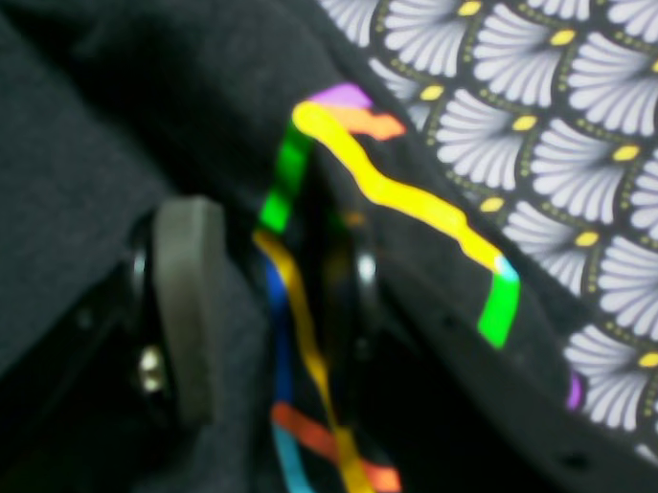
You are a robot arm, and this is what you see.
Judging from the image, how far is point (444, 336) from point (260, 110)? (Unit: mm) 74 mm
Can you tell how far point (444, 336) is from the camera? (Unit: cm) 7.7 cm
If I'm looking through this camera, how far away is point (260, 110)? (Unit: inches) 4.9 in
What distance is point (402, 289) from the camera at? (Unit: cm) 8.7 cm
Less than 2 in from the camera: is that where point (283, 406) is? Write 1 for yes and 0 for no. 0
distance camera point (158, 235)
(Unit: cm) 8.8 cm
